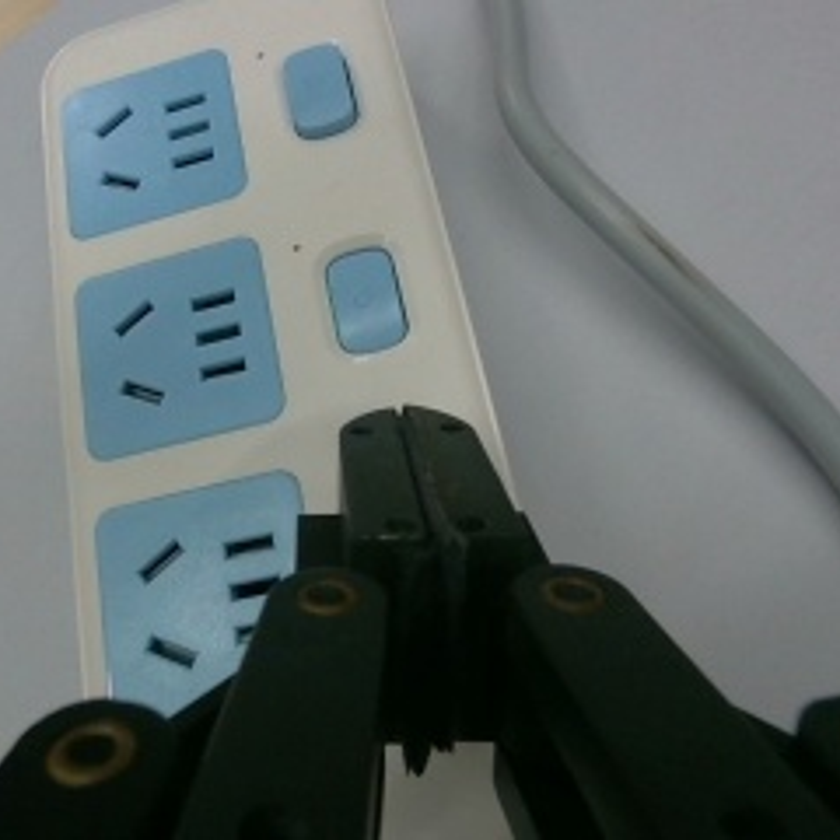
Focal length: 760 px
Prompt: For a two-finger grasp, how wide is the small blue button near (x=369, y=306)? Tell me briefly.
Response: The small blue button near (x=369, y=306) is approximately 10 mm in width.

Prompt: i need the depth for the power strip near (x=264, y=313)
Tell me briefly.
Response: The power strip near (x=264, y=313) is at a depth of 126 mm.

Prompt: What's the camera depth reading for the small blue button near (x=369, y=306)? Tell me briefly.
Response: From the lens, the small blue button near (x=369, y=306) is about 123 mm away.

